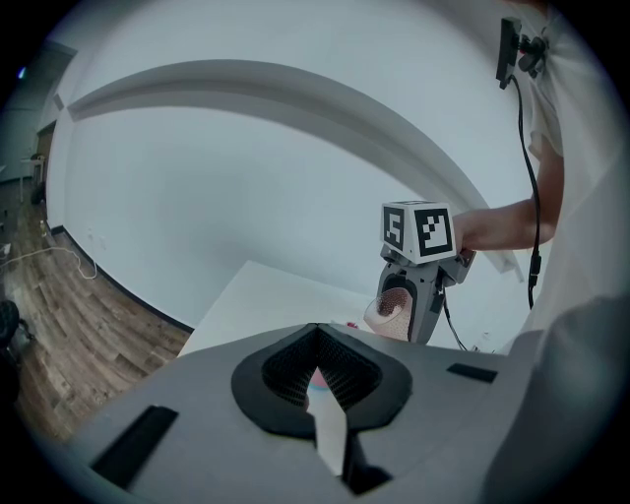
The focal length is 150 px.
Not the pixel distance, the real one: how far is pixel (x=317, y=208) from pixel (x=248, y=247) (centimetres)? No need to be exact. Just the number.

36

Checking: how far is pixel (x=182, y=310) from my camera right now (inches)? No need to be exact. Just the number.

28

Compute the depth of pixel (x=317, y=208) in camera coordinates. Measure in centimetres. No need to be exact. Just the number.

61

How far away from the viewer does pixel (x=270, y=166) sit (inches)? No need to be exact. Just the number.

21

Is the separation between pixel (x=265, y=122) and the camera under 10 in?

no

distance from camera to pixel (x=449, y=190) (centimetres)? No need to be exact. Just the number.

63

